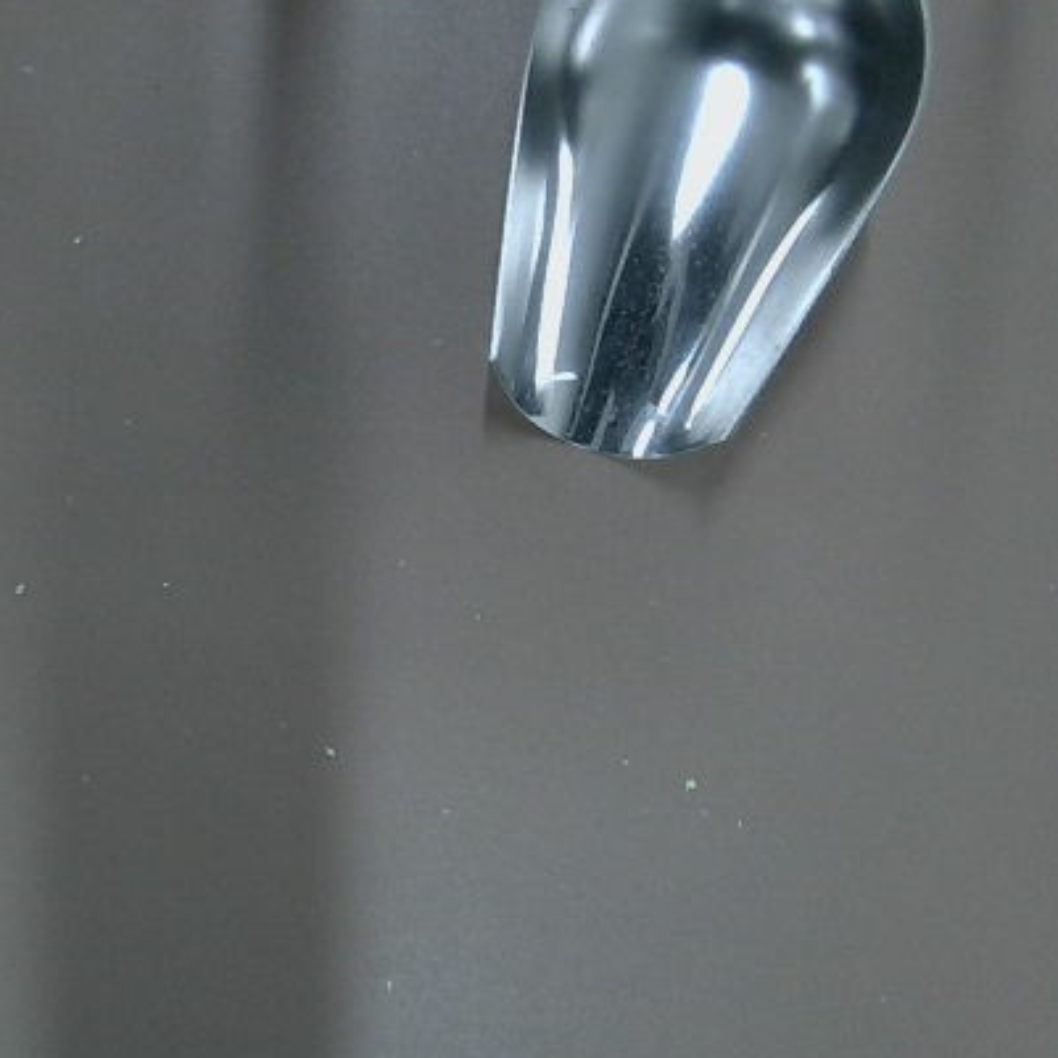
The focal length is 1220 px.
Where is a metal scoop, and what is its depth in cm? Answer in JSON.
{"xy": [724, 72], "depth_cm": 31.5}
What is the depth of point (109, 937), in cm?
35.9
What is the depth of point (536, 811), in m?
0.35
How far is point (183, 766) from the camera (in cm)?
35.7
